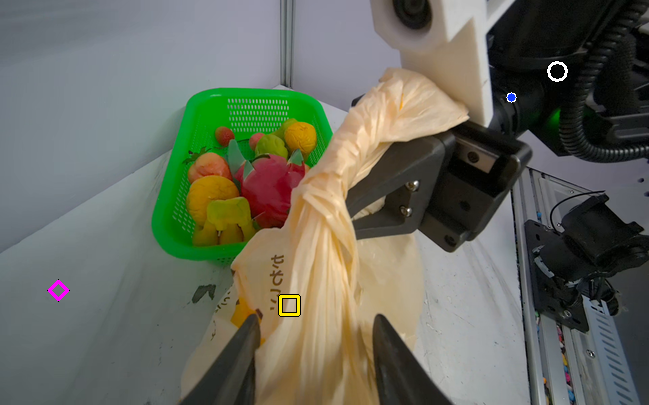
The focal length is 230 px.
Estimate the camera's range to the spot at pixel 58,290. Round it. 0.30 meters
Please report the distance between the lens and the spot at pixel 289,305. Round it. 0.08 meters
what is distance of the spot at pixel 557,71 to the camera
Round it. 0.15 meters
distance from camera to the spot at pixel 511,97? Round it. 0.15 meters
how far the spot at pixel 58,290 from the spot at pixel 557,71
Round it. 0.56 meters
